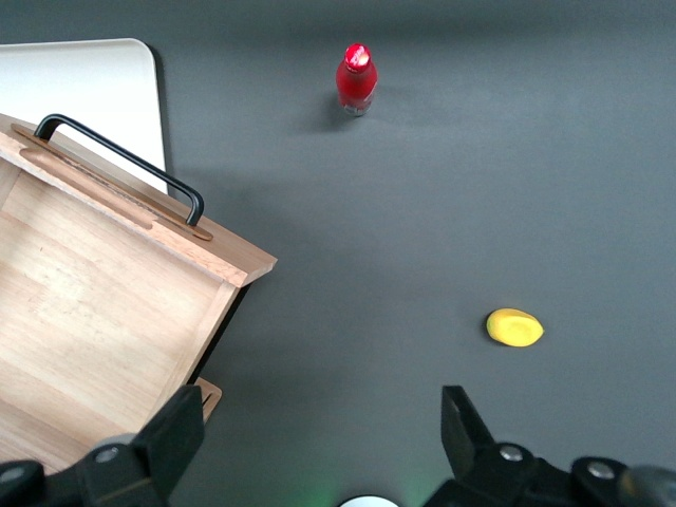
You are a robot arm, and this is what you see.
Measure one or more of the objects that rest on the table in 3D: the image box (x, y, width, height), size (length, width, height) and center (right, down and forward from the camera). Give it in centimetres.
- red bottle: [336, 43, 41, 73], [4.9, 4.3, 19.1], [2.2, -21.1, 52.6] cm
- yellow lemon: [486, 308, 58, 38], [7.5, 4.9, 6.2], [26.7, 10.9, 62.5] cm

